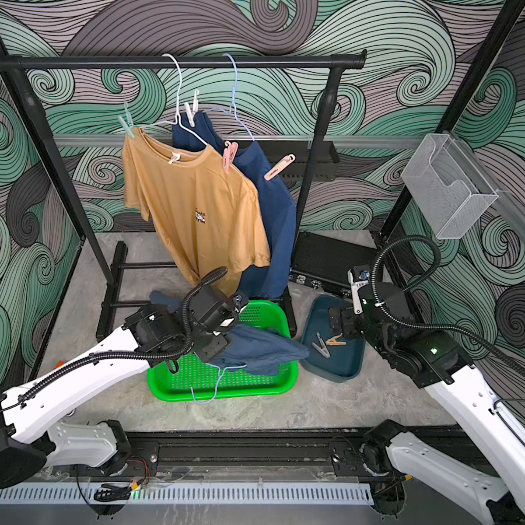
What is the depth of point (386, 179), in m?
1.099
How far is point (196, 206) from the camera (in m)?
0.759
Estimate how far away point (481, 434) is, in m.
0.424
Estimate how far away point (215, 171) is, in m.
0.654
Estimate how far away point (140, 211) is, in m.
0.938
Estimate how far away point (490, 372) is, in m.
0.801
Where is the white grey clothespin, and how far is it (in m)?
(322, 347), 0.919 m
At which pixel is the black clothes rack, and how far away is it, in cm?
(110, 304), 98.8 cm
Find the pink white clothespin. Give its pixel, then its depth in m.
(281, 166), 0.583 m
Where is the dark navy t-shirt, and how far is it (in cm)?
(250, 159), 64.0 cm
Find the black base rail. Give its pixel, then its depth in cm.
(194, 456), 76.2 cm
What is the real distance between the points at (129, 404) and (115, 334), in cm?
47.1
